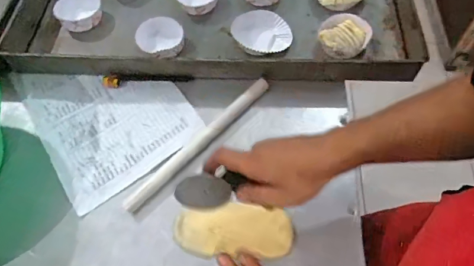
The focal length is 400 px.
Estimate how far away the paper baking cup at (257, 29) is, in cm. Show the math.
Edges: (230, 32), (291, 32)
True size across the view ~ 10.5 cm
Size in the image = 291 - 230 = 61 px
Distance = focal length * true size / size in the image = 400 * 10.5 / 61 = 68.9 cm
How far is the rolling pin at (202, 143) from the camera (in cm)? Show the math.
Edges: (126, 209), (266, 80)
True size across the view ~ 27.9 cm
Size in the image = sqrt((266 - 126)**2 + (209 - 80)**2) = 190 px
Distance = focal length * true size / size in the image = 400 * 27.9 / 190 = 58.7 cm
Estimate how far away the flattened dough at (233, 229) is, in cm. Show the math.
Edges: (173, 227), (294, 231)
True size across the view ~ 15.3 cm
Size in the image = sqrt((294 - 173)**2 + (231 - 227)**2) = 121 px
Distance = focal length * true size / size in the image = 400 * 15.3 / 121 = 50.6 cm
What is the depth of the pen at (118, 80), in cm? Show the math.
Edges: (102, 79), (193, 79)
True size across the view ~ 14.8 cm
Size in the image = 193 - 102 = 91 px
Distance = focal length * true size / size in the image = 400 * 14.8 / 91 = 65.1 cm
